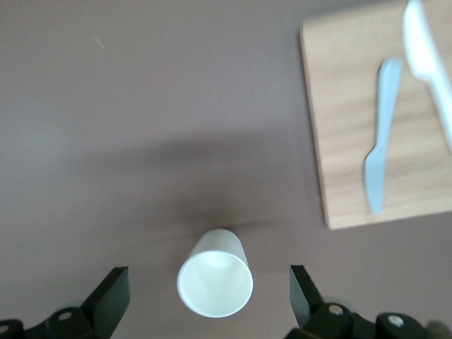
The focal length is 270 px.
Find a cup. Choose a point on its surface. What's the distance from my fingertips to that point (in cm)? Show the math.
Where the fingertips would meet: pixel (209, 270), depth ≈ 16.4 cm
Cup: pixel (207, 293), depth ≈ 30.3 cm
Forward = object depth - fingertip depth = 30.3 - 16.4 = 13.9 cm
Right of the fingertips ≈ -1.1 cm
Down from the fingertips ≈ 7.7 cm
Straight-line distance = √(forward² + right² + down²) = √(13.9² + (-1.1)² + 7.7²) = 15.9 cm
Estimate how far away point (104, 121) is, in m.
0.327
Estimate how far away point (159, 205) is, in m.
0.343
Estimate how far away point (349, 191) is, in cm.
31.5
